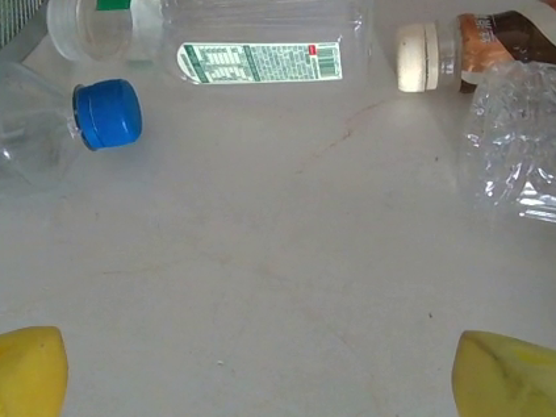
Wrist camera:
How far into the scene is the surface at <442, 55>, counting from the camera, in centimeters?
About 23.4 centimeters.
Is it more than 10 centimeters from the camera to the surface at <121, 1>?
Yes.
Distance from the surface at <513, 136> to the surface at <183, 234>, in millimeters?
About 145 millimeters.
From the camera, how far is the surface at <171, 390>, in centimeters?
About 21.8 centimeters.
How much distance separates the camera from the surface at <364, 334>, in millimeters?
About 222 millimeters.
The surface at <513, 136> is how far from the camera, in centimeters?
About 18.9 centimeters.
